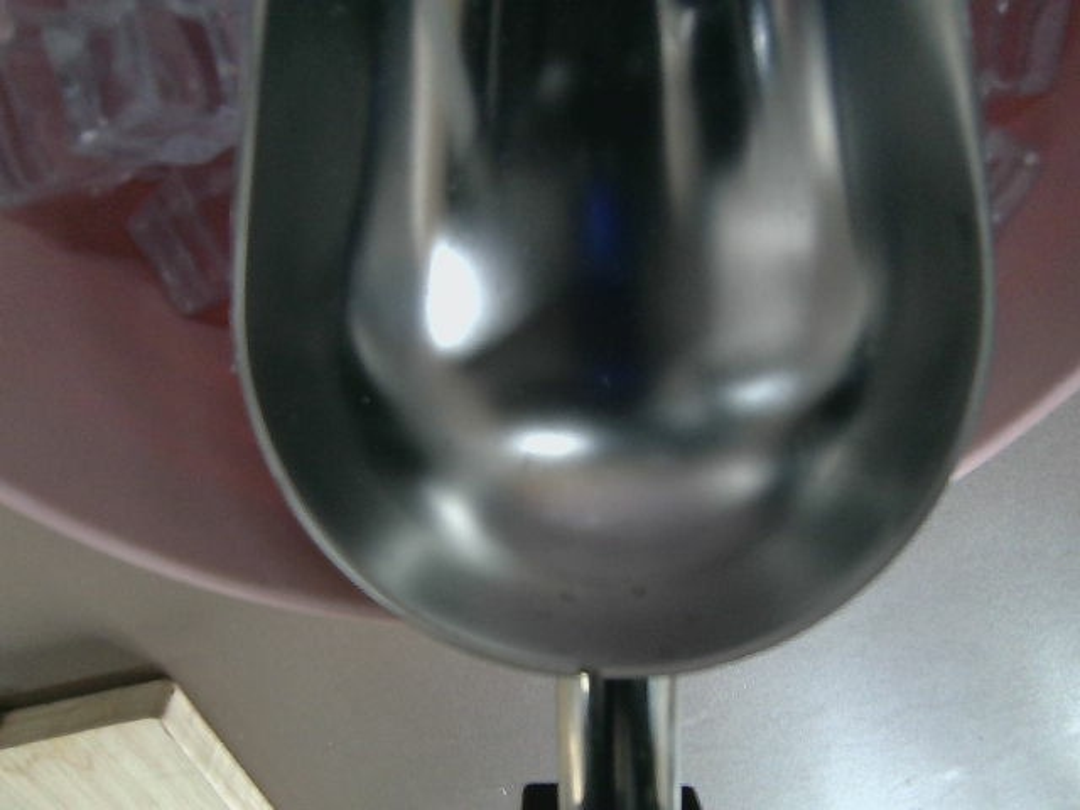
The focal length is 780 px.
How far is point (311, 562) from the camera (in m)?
0.140
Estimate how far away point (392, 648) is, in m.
0.272
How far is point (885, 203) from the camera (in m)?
0.107
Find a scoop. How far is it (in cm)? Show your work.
Pixel: (613, 287)
Endpoints: (250, 405), (971, 405)
Apparent span = 971 - 250 = 721 px
Physical span: about 9.9 cm
Depth = focal length * physical span / apparent span = 780 * 9.9 / 721 = 10.7 cm
